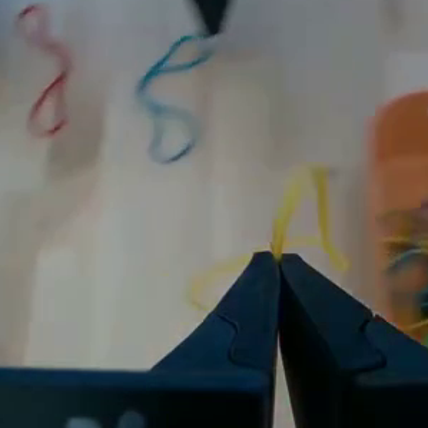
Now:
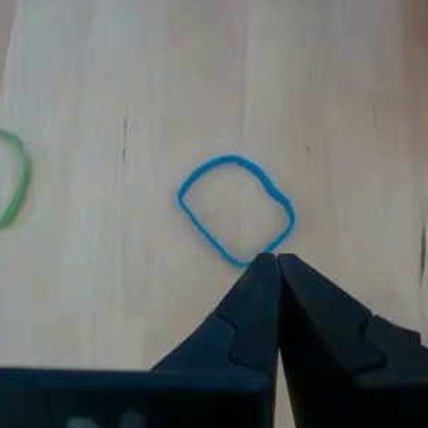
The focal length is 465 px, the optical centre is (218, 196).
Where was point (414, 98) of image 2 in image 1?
hidden
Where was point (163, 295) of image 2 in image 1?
out of view
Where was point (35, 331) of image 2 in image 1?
out of view
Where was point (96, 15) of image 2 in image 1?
[90, 330]
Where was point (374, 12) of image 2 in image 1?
hidden
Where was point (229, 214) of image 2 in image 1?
out of view
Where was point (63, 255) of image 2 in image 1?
out of view
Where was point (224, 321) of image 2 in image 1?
on the gripper
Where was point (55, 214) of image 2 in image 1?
out of view
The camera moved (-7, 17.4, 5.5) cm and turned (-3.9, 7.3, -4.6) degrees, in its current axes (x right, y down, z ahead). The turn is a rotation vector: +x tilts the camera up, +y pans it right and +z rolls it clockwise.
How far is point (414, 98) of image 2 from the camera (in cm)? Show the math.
Match in image 1: hidden, so can't triangulate
Depth ~ 26.4 cm
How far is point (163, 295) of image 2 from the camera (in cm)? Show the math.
Match in image 1: out of view, so can't triangulate
Depth ~ 23.5 cm
